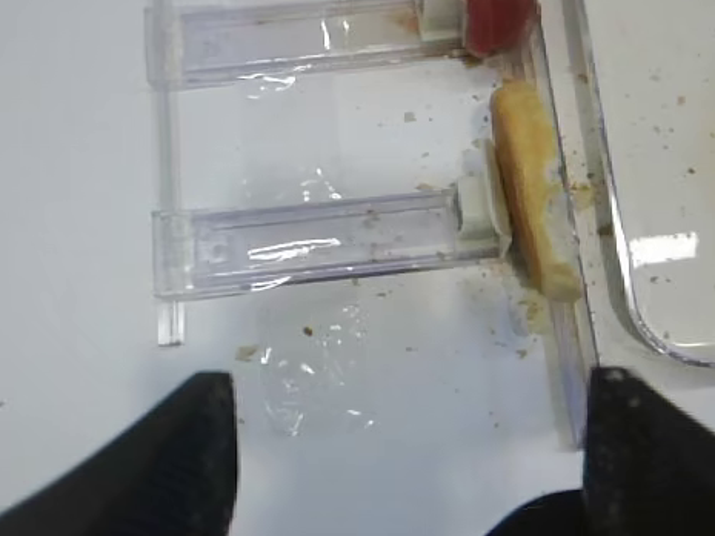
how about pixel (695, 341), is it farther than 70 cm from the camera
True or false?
False.

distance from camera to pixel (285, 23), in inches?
About 14.4 in.

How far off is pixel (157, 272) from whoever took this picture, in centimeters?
34.3 cm or so.

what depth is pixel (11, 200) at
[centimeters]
Close to 35.5 cm.

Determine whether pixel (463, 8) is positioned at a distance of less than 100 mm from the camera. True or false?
False.

